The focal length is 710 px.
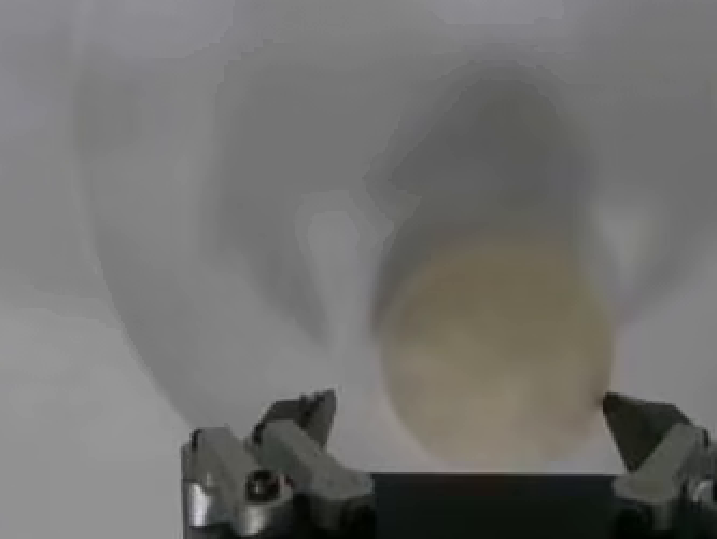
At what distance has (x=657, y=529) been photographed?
142 mm

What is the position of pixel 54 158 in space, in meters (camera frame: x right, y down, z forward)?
(-0.108, -0.040, 0.266)

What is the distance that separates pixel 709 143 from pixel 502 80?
3.26 inches

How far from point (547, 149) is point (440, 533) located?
157 millimetres

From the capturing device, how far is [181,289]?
257mm

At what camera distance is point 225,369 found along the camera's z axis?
0.261 meters

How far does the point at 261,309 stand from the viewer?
26.1cm

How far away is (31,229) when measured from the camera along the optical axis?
26.8 cm

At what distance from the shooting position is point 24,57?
0.264 m

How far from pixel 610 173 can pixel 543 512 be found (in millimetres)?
147

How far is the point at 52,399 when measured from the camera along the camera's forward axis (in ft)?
0.891

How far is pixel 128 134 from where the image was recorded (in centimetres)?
24.8

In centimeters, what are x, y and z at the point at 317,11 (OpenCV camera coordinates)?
(-1.4, -9.2, 25.2)

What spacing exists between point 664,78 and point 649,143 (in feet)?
0.082

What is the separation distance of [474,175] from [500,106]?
2.7cm

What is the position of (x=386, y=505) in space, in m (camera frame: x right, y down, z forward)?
(0.007, 0.051, 0.156)

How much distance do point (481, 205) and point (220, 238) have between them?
9.5 centimetres

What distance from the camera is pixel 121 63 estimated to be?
245 mm
